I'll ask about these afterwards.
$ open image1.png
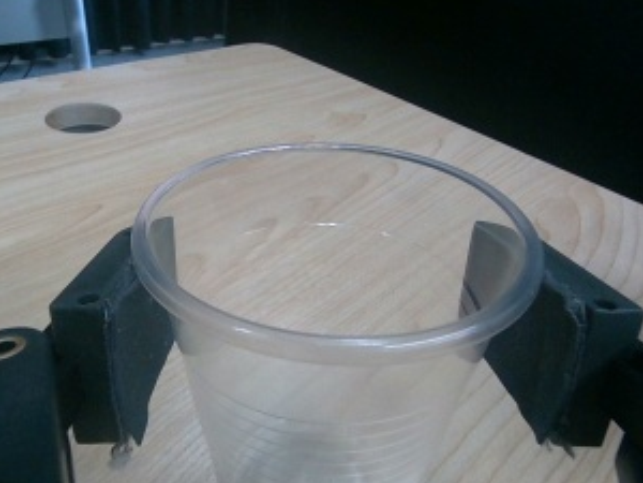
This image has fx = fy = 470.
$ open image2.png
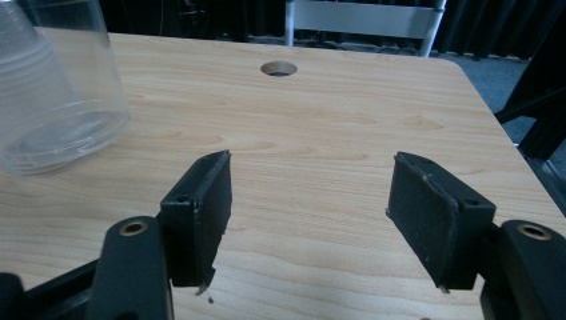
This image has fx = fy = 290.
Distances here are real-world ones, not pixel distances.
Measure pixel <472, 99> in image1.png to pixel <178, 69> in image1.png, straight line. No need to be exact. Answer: 89 centimeters.
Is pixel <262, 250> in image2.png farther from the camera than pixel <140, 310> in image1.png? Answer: Yes.
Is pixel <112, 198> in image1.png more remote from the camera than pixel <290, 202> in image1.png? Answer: Yes.
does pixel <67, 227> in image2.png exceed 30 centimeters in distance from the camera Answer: No.
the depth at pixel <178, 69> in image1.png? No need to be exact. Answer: 40 centimeters.
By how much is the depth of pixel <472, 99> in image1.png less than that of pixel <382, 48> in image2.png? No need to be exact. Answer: 82 centimeters.
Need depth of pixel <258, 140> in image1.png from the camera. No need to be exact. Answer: 32 centimeters.
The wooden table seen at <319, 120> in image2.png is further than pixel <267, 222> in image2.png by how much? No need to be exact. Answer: 9 centimeters.
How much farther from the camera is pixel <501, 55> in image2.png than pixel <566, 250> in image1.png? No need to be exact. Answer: 158 centimeters.
